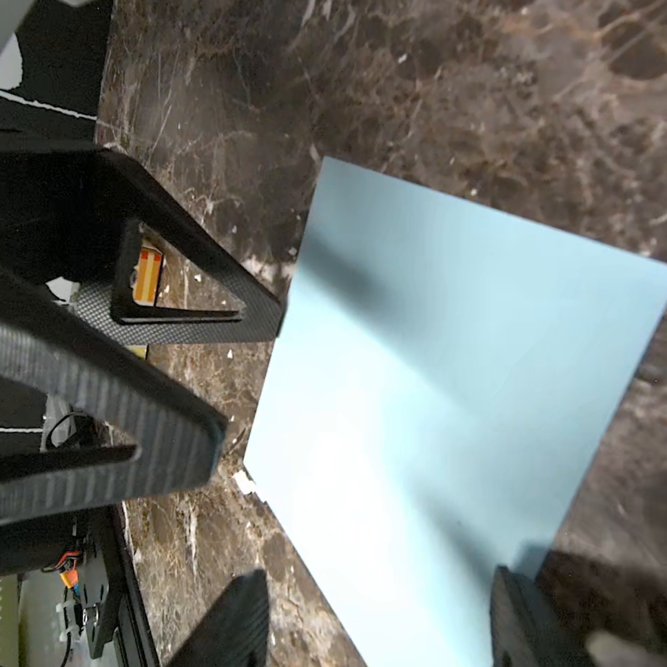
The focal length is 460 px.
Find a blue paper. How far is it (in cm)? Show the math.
Location: (470, 326)
Endpoints: (364, 659), (504, 214)
Size in the image = √((504 - 364)² + (659 - 214)²) = 467 px
True size ≈ 11.9 cm
Depth = focal length · true size / size in the image = 460 · 11.9 / 467 = 11.7 cm
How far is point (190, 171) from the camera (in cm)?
26.4
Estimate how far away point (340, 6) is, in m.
0.162
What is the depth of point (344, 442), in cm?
14.5
